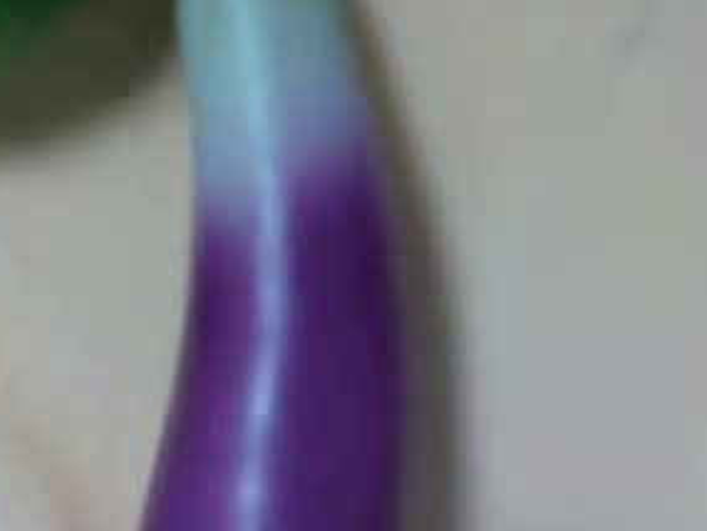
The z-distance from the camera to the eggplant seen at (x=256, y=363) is 250 mm.
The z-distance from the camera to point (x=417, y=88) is 295 mm.
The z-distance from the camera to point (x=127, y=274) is 298 mm.
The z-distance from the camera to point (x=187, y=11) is 266 mm.
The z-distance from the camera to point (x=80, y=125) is 295 mm.
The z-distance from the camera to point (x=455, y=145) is 296 mm.
